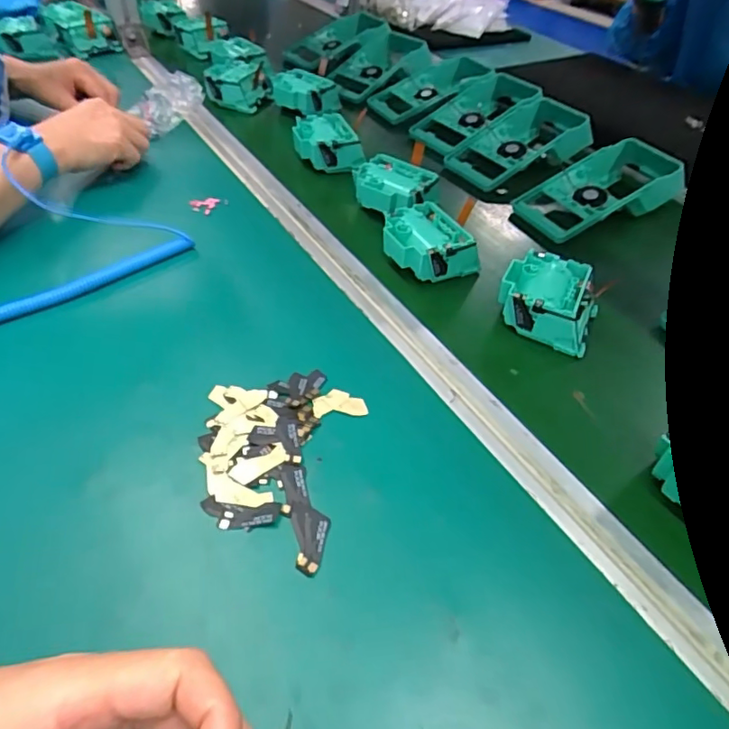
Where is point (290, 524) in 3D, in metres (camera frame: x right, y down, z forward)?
(-0.043, 0.095, 0.321)

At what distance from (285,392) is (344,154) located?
35.8 cm

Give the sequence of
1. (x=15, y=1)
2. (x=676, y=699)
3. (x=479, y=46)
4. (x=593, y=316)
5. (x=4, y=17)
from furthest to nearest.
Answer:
(x=479, y=46), (x=15, y=1), (x=4, y=17), (x=593, y=316), (x=676, y=699)

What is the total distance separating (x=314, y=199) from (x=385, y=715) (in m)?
0.527

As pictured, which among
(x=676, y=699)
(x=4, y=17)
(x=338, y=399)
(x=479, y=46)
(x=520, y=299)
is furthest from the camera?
(x=479, y=46)

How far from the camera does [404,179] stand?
57.5 centimetres

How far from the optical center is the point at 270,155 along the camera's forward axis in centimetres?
80.1

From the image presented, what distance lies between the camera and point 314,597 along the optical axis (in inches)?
11.41

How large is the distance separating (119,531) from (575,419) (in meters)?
0.311

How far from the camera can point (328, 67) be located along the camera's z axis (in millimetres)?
865

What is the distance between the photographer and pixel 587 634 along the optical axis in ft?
0.943

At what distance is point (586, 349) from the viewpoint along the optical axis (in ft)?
1.481

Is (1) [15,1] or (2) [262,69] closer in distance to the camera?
(2) [262,69]

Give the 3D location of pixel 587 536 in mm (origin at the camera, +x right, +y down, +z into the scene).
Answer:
(133, 103, 325)

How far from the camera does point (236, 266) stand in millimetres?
509

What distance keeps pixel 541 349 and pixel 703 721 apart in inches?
10.39

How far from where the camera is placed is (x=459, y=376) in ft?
1.361

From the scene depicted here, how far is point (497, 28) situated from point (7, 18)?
88.4 cm

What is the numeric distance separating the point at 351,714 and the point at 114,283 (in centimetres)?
38.0

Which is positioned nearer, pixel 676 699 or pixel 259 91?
pixel 676 699

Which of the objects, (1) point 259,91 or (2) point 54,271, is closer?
(2) point 54,271

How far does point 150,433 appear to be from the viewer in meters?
0.372

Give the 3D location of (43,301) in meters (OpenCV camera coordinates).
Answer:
(-0.259, -0.051, 0.439)
